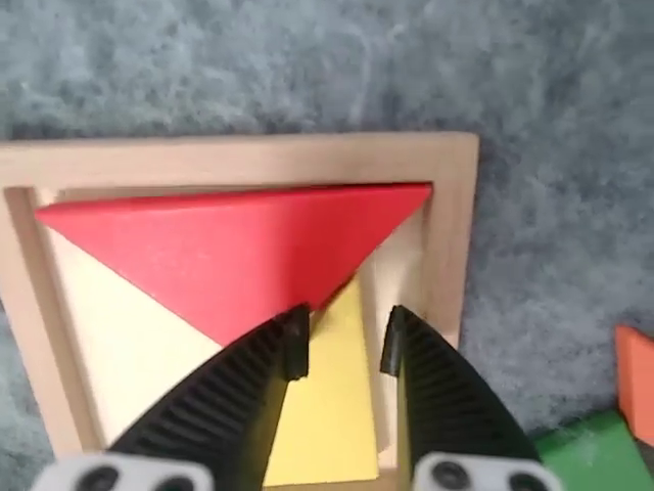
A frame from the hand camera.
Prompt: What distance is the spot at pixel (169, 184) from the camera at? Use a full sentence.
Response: The distance between the lens and the spot at pixel (169, 184) is 11.4 cm.

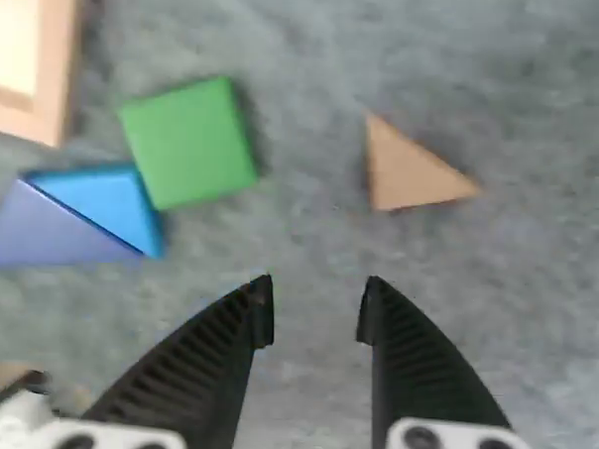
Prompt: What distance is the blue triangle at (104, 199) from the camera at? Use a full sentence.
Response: The distance between the lens and the blue triangle at (104, 199) is 15.0 cm.

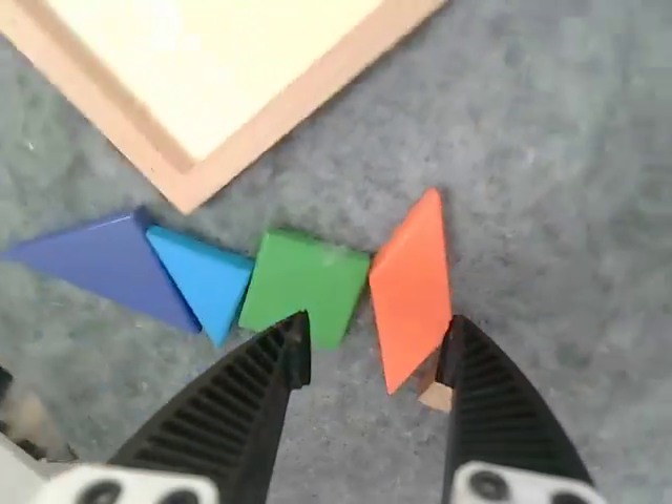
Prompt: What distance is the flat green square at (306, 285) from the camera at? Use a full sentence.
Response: The distance between the lens and the flat green square at (306, 285) is 15.5 cm.

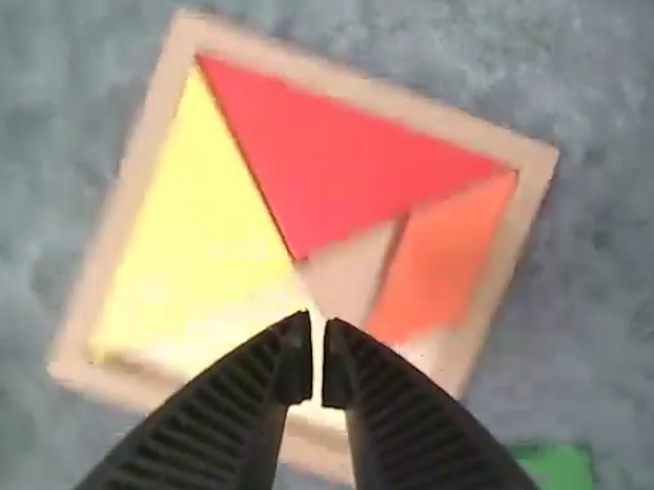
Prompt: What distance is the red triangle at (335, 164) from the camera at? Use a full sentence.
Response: The distance between the lens and the red triangle at (335, 164) is 17.2 cm.

